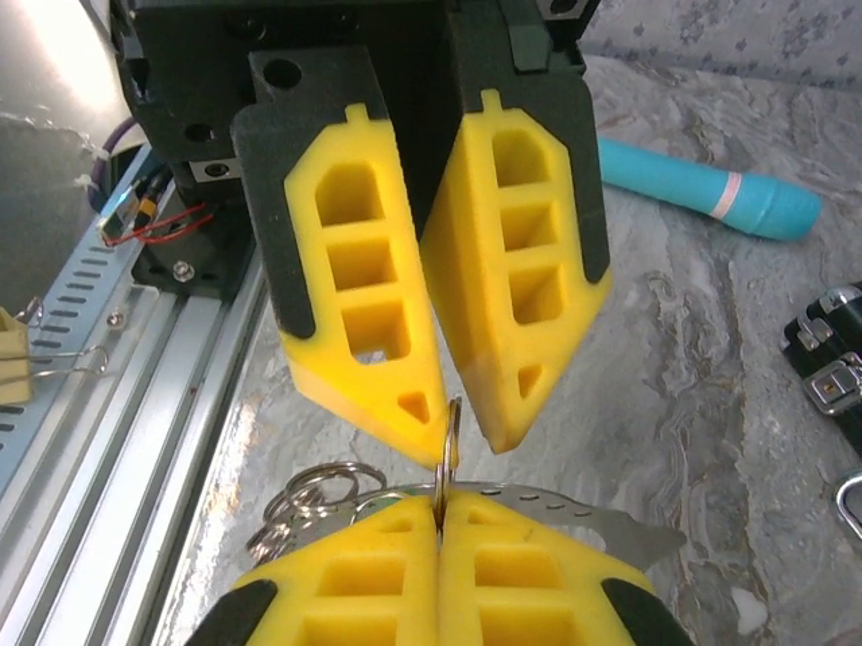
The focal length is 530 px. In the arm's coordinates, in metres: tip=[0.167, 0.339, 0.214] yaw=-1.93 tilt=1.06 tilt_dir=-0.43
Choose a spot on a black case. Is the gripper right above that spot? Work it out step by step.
Black case: pixel (824, 337)
Spot straight below the gripper: (388, 631)
Offset right in the picture ~ 0.261 m
Offset up in the picture ~ 0.152 m
Picture right, in the arm's axes = (cos(yaw), sin(yaw)) = (cos(-1.93), sin(-1.93)) = (-0.352, -0.936)
Picture up, in the arm's axes = (-sin(yaw), cos(yaw)) = (0.936, -0.352)
Move = offset right * picture right + offset up * picture up = 0.261 * (-0.352, -0.936) + 0.152 * (0.936, -0.352) = (0.050, -0.298) m
Goal = tip + move = (0.167, 0.339) + (0.050, -0.298) = (0.217, 0.041) m
Distance to move = sqrt(0.050**2 + (-0.298)**2) = 0.302 m
Lined up (within 0.02 m)? 0.302 >= 0.02, so no
